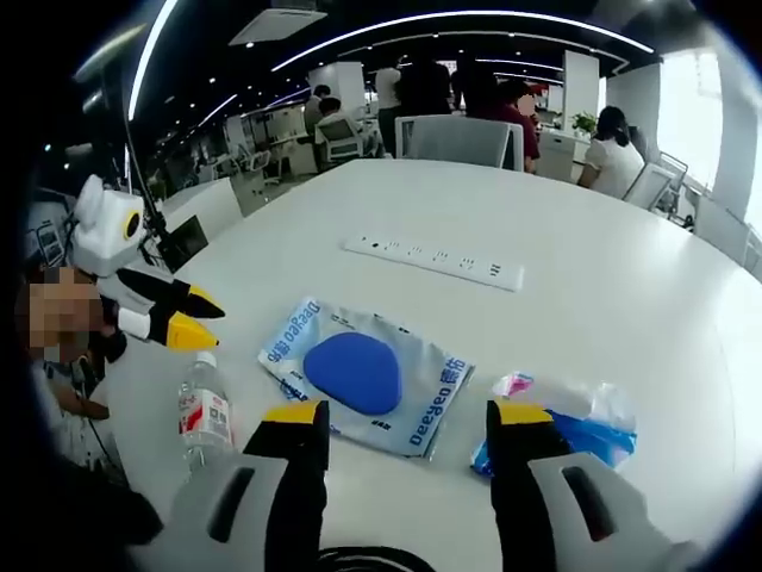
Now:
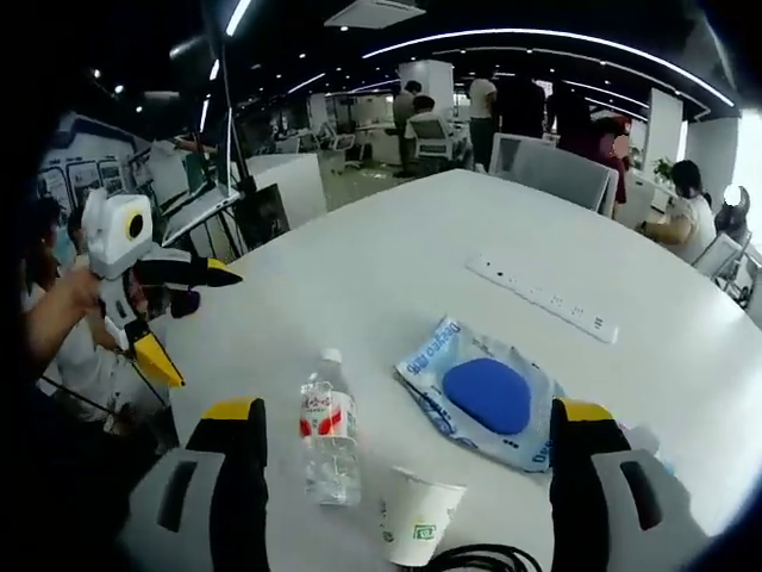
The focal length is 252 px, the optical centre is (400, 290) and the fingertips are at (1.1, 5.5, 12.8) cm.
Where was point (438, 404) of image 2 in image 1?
[297, 389]
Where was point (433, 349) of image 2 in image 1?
[292, 334]
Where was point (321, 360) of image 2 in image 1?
[195, 364]
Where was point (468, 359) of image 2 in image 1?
[327, 337]
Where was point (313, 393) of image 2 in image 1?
[184, 394]
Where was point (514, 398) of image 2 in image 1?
[380, 371]
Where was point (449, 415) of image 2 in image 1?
[310, 399]
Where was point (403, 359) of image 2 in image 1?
[263, 348]
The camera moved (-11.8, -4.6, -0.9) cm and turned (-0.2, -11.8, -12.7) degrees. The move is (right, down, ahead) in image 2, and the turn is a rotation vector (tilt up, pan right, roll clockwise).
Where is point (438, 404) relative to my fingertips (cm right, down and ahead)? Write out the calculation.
Match in image 1: (297, 389)
Lens distortion: too large to triangulate
Depth ≈ 25.5 cm
Right of the camera ≈ 4.2 cm
Down from the camera ≈ 12.6 cm
Offset = (right, down, depth) - fingertips = (4.2, 12.6, 25.5) - (1.1, 5.5, 12.8) = (3.1, 7.1, 12.7) cm
Would the fingertips close on that exact spot? no
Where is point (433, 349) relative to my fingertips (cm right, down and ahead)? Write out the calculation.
Match in image 1: (292, 334)
Lens distortion: too large to triangulate
Depth ≈ 30.4 cm
Right of the camera ≈ 4.1 cm
Down from the camera ≈ 7.4 cm
Offset = (right, down, depth) - fingertips = (4.1, 7.4, 30.4) - (1.1, 5.5, 12.8) = (3.0, 1.9, 17.6) cm
Would the fingertips close on that exact spot? no
